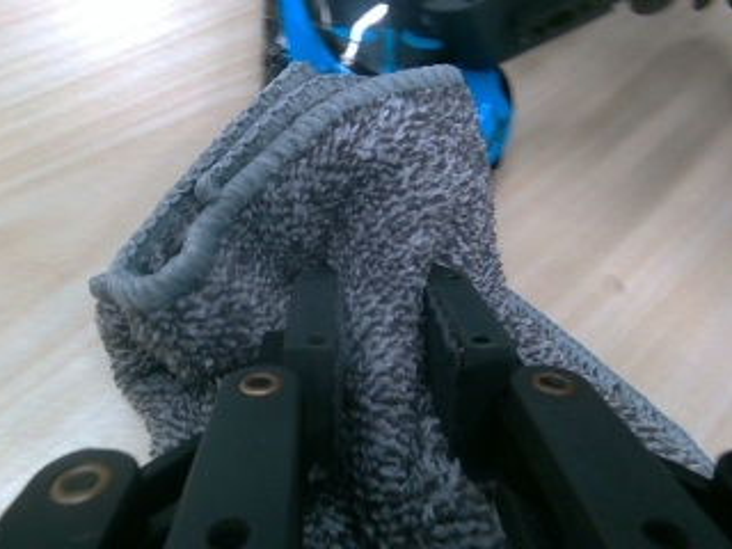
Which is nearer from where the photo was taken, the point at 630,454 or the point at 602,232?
the point at 630,454

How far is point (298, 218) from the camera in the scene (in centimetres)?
9.0

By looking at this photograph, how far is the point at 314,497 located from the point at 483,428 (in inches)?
1.12

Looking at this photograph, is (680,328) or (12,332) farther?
(680,328)

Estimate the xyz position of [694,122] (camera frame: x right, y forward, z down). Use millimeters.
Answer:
(119, 189, -55)

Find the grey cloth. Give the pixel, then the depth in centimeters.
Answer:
(348, 207), 9.2 centimeters

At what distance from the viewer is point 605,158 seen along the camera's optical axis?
0.171m

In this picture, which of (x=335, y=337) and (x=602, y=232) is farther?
(x=602, y=232)

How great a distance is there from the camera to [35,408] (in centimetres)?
10.3

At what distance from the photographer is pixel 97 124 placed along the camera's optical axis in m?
0.134

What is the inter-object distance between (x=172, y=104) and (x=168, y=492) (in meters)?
0.117

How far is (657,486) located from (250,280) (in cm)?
6.5

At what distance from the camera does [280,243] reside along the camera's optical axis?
0.090 meters

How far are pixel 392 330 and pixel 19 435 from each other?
0.083 metres

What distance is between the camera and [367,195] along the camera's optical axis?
9.2 cm

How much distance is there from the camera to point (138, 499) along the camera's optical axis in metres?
0.056

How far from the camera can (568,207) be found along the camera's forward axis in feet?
0.522

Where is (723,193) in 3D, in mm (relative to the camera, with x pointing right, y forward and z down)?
(121, 177, -28)
